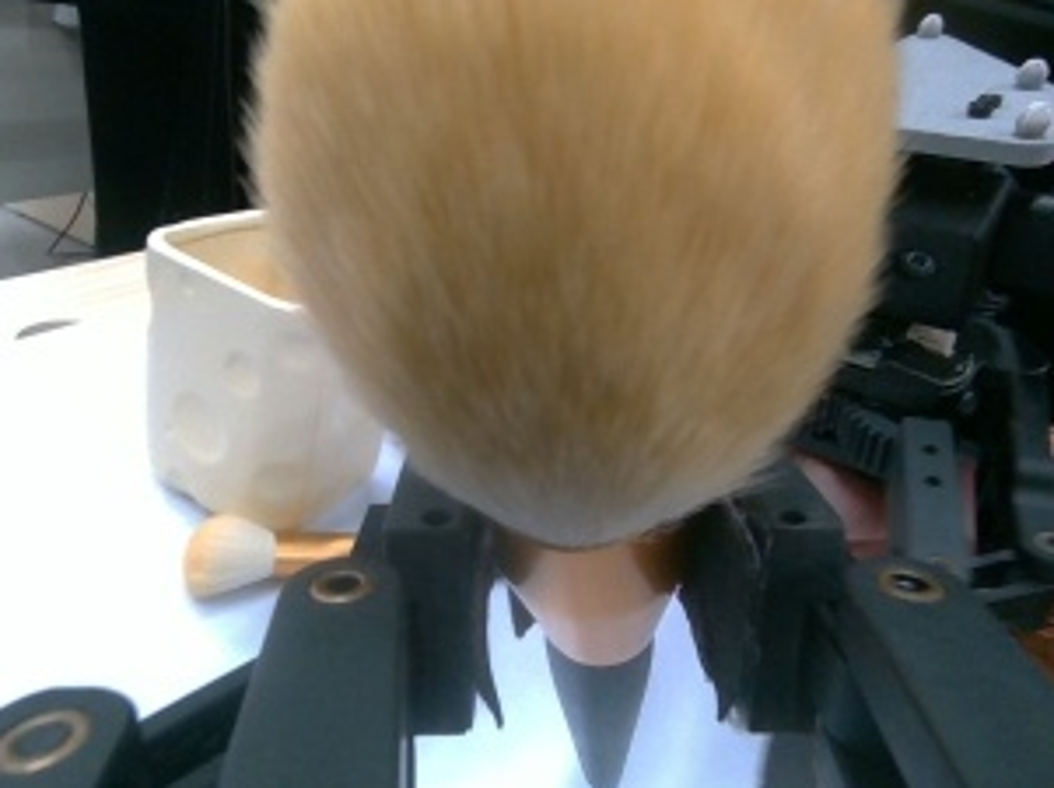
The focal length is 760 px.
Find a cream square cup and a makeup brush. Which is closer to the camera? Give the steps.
Cream square cup: pixel (267, 439), depth ≈ 28.4 cm
Makeup brush: pixel (576, 180), depth ≈ 4.9 cm
Depths: 4.9 < 28.4
Closer: makeup brush
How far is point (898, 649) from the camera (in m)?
0.060
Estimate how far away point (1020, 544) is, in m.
0.140
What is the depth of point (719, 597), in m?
0.085
